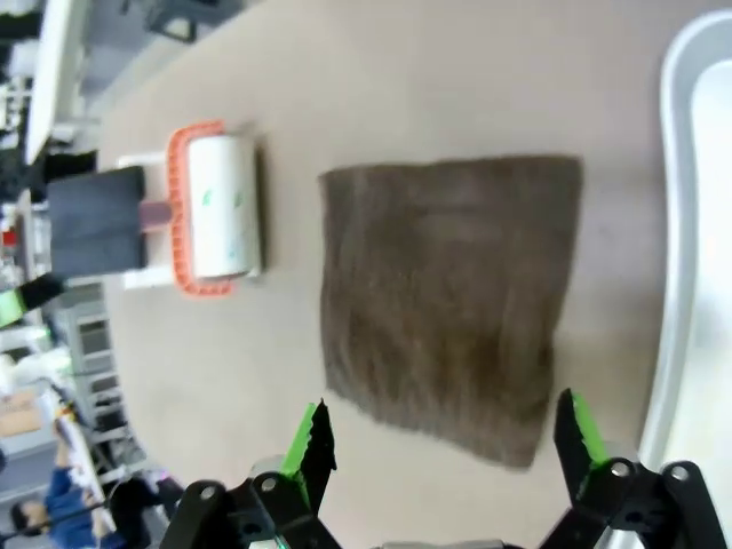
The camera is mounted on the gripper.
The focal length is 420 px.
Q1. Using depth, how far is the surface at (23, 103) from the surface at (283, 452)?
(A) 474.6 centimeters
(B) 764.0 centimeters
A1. A

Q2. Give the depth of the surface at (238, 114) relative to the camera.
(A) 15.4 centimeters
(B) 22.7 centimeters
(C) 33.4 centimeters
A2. C

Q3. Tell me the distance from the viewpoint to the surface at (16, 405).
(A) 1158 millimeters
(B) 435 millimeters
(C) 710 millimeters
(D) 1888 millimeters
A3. D

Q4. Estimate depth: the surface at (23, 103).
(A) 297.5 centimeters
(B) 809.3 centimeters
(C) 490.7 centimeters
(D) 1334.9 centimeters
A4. A

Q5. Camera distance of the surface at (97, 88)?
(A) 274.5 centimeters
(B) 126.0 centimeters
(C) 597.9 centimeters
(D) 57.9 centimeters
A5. A

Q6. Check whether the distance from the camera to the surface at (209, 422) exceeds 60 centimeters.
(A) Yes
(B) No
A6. B

